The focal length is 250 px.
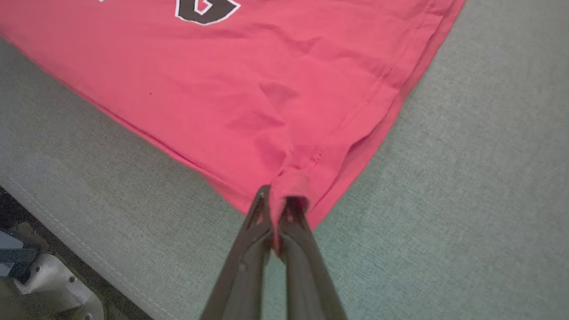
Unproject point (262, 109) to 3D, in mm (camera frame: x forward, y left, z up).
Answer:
(155, 14, 31)

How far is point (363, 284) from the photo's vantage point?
155mm

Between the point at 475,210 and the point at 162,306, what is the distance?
22.0cm

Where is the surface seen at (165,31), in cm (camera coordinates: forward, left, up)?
(18.5, 9.0, 9.7)

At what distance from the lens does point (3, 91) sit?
193 millimetres

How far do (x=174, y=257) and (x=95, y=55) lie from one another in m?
0.157

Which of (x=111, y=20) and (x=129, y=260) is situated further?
(x=111, y=20)

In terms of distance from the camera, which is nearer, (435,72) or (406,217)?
(406,217)

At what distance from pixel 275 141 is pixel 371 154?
0.228 ft

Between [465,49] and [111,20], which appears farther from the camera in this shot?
[465,49]

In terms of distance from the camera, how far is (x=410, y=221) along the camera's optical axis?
0.166 meters

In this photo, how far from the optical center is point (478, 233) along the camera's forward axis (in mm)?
165

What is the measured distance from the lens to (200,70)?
0.559 ft

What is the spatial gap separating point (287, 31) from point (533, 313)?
0.832 ft

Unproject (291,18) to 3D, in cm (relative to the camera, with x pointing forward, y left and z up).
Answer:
(19.6, -0.5, 10.9)

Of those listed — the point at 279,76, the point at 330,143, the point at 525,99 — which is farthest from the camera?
the point at 525,99

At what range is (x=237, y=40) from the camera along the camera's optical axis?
0.186 m

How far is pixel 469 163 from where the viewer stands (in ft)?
0.585

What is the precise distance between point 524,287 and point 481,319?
37 mm

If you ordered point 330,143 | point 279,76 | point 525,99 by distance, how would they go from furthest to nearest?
point 525,99
point 279,76
point 330,143

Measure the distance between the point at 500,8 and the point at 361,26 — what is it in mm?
150

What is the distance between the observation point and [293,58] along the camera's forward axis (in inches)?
7.15

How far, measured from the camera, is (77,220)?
16.8 cm
